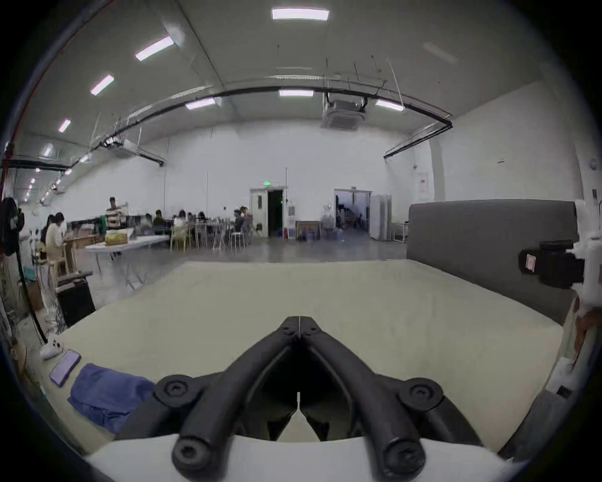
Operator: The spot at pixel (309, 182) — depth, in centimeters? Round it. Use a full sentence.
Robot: Measured from the camera, the spot at pixel (309, 182) is 724 centimeters away.
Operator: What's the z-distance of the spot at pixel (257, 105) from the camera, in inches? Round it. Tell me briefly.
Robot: The depth of the spot at pixel (257, 105) is 217 inches.
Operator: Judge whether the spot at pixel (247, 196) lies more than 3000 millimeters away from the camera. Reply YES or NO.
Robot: YES
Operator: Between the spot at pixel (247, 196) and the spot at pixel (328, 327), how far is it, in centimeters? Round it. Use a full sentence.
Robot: Taking depth into account, the spot at pixel (328, 327) and the spot at pixel (247, 196) are 733 centimeters apart.
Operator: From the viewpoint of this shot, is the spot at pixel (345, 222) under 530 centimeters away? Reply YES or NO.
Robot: NO
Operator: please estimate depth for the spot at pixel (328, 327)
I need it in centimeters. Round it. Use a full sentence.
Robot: Seen from the camera, the spot at pixel (328, 327) lies at a depth of 54 centimeters.
